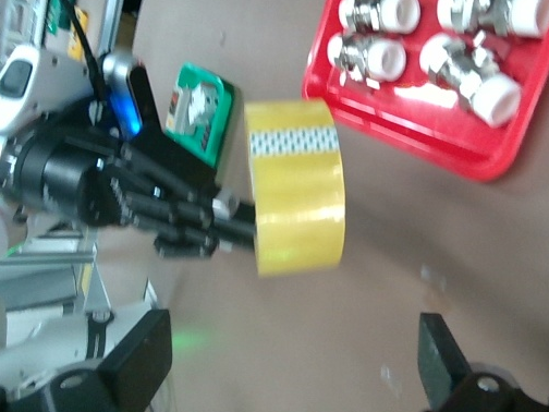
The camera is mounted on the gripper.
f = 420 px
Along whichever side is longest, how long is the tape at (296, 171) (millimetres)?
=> 115 mm
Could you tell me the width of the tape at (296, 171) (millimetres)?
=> 57 mm
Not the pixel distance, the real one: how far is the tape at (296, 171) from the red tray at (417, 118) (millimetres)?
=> 247 mm
